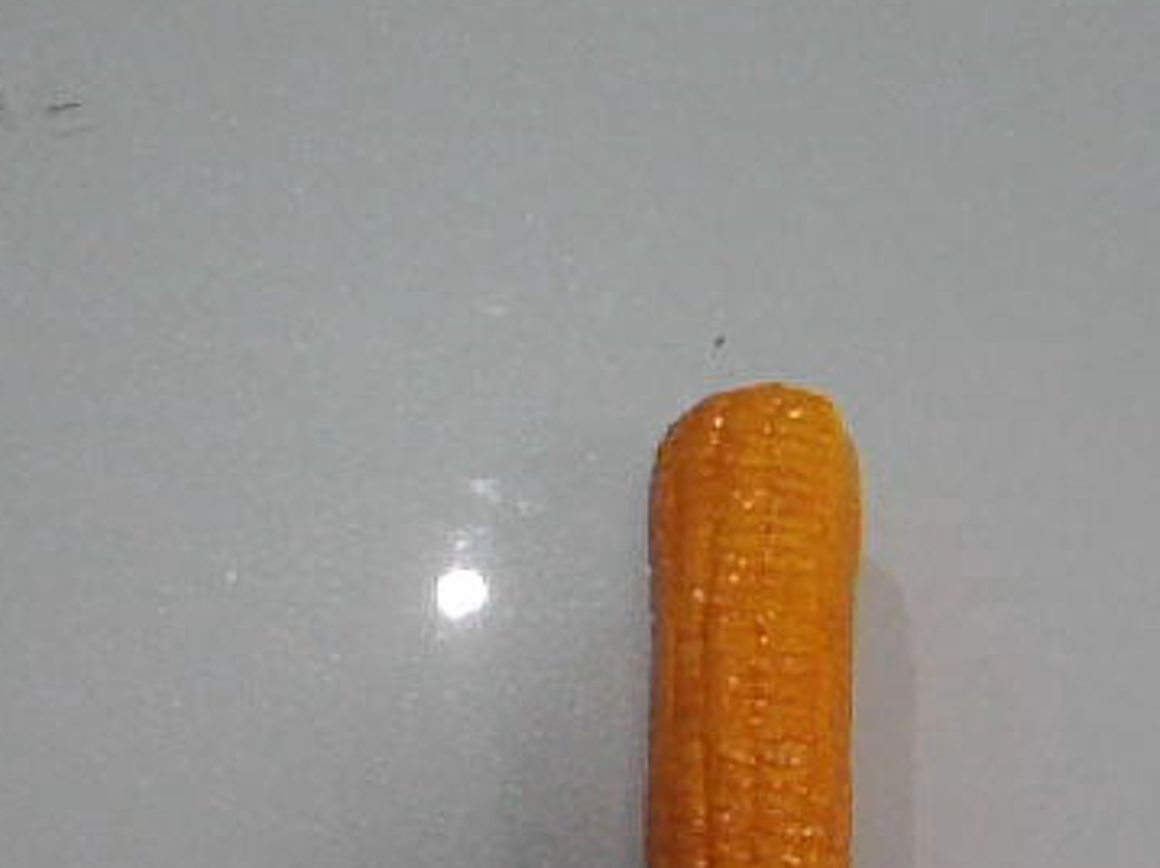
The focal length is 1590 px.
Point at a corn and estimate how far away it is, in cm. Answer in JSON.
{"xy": [756, 480], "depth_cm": 31.5}
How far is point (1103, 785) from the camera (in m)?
0.33
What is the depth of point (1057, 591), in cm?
34.8
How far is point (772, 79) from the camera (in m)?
0.43
